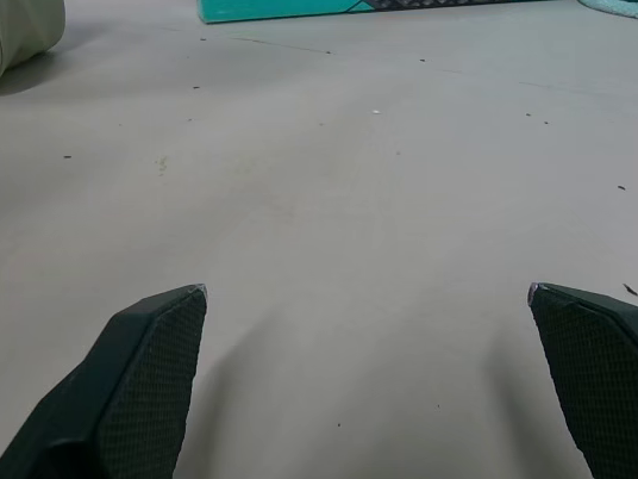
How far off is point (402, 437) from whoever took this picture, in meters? 0.112
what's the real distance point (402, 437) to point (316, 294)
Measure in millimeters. 52
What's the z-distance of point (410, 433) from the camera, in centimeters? 11.4
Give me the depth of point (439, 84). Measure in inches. 11.5
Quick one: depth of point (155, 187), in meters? 0.194
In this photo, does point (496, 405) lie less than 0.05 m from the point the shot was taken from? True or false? False
